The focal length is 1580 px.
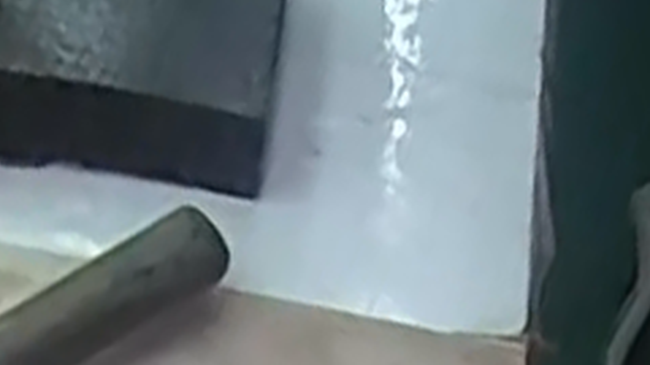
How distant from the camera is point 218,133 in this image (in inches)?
16.59

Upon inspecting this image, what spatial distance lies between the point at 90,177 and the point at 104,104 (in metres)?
0.03

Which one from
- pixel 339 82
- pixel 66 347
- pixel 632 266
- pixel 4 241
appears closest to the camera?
pixel 66 347

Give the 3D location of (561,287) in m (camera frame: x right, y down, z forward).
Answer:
(0.199, 0.088, 1.340)

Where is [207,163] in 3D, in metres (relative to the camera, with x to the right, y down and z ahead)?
(-0.032, -0.005, 0.431)

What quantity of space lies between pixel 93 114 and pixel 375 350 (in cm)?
10.2

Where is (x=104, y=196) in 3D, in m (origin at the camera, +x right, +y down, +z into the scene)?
(-0.061, 0.004, 0.438)

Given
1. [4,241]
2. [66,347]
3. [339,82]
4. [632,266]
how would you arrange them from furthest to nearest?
1. [632,266]
2. [339,82]
3. [4,241]
4. [66,347]

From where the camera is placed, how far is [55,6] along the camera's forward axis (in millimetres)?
450

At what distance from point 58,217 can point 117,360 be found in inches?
2.27

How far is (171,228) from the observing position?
1.285ft

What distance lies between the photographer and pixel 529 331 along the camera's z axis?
41.1 cm

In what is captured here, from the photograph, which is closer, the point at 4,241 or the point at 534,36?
the point at 4,241

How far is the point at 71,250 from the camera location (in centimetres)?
42.2

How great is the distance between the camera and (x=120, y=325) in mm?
386

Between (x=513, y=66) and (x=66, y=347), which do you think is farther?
(x=513, y=66)

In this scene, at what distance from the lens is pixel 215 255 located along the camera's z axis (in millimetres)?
392

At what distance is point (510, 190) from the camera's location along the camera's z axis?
0.44 m

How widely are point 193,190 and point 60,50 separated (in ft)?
0.18

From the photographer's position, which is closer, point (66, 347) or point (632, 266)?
point (66, 347)

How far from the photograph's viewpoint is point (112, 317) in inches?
15.05

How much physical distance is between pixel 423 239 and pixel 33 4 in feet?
0.43

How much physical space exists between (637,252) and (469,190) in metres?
0.92
